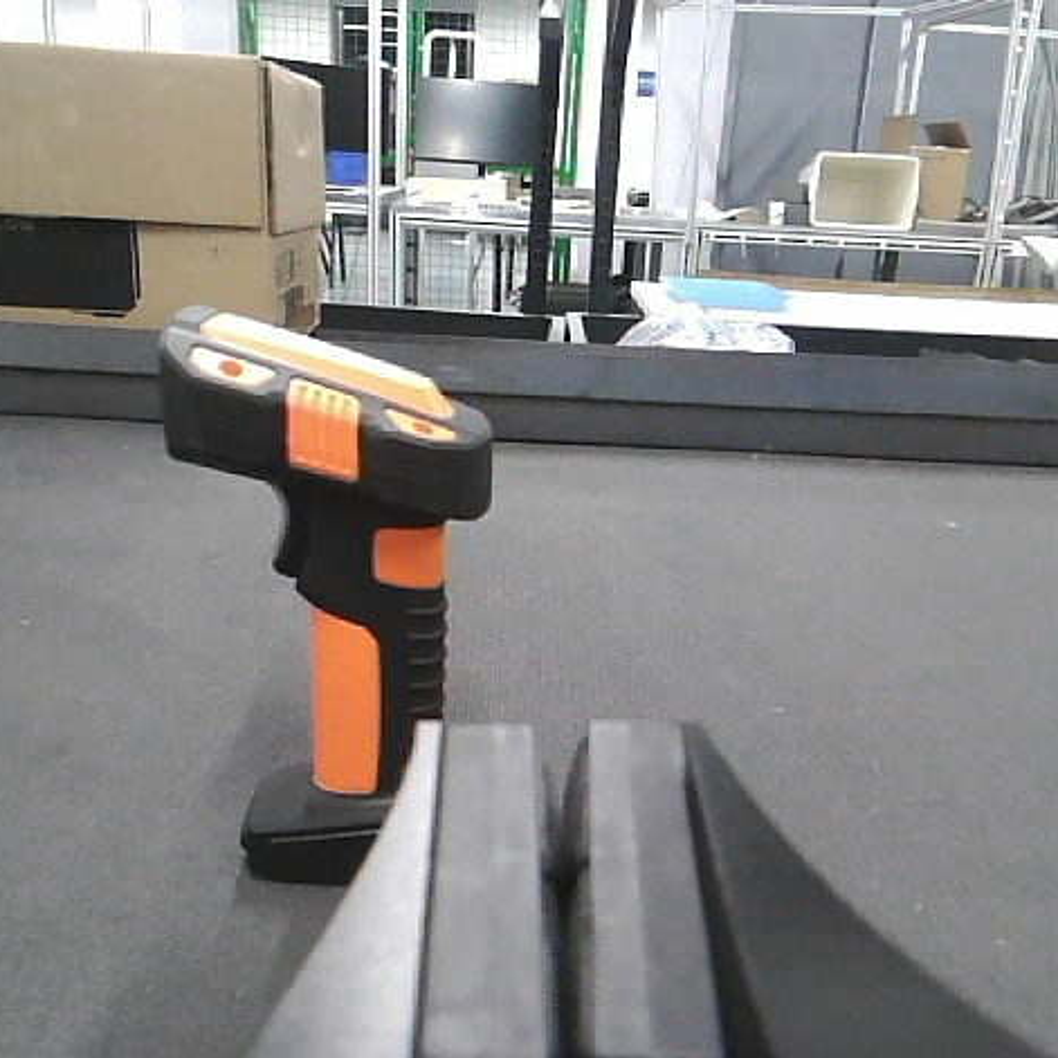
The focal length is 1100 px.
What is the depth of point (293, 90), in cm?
94.5
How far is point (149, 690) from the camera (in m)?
0.50
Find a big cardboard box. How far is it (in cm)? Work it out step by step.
Pixel: (142, 180)
Edge pixels: (70, 322), (86, 51)
Span in pixels = √((86 − 70)² + (322 − 51)²) = 271 px
True span ≈ 22.0 cm
Depth = focal length × true span / span in pixels = 1100 × 22.0 / 271 = 89.3 cm
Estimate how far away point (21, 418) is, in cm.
92.9
